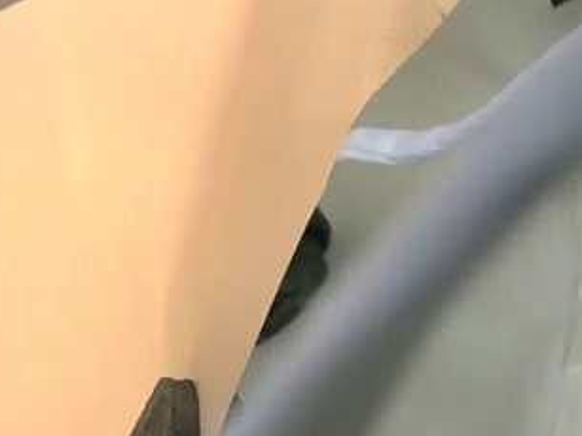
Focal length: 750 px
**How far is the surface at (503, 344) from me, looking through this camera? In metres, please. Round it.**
0.25 metres, roughly.

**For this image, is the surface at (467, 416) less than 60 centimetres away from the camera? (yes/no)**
Yes

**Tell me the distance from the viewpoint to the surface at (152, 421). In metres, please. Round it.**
0.11 metres or so.

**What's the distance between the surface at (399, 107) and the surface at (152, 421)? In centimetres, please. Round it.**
It comes to 20 centimetres.

